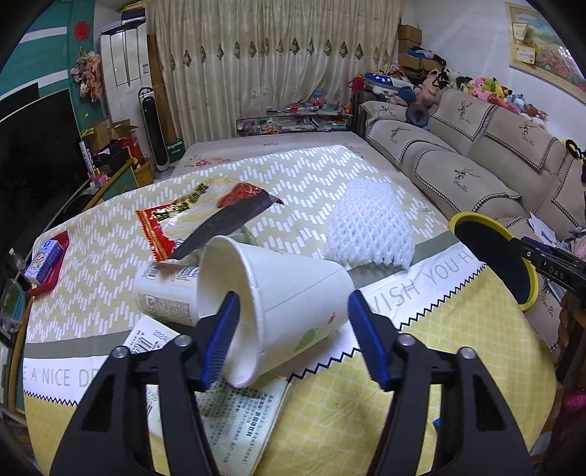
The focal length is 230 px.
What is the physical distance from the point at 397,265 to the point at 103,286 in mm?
316

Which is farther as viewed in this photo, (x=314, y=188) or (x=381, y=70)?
(x=381, y=70)

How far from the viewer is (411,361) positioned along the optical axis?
0.198ft

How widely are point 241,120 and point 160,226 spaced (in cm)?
251.0

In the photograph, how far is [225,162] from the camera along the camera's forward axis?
1.672m

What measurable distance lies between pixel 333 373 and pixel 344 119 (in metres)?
2.621

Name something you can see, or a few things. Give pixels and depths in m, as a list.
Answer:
- tipped paper cup (271,304): 0.090 m
- booklet (234,414): 0.093 m

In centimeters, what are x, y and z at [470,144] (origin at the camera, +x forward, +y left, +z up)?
(122.9, -140.9, 76.2)

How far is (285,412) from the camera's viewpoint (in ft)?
0.385

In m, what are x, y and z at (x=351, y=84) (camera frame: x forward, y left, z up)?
(2.158, -0.725, 1.875)

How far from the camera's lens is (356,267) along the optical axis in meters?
0.207

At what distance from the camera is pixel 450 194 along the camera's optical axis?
0.991 metres

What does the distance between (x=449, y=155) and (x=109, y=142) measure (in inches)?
101.29

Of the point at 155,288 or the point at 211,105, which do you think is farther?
the point at 211,105

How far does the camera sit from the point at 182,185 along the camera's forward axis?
29.0 cm

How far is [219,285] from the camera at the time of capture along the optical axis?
125 millimetres

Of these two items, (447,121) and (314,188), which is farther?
(447,121)

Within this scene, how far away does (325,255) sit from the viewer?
0.213 meters
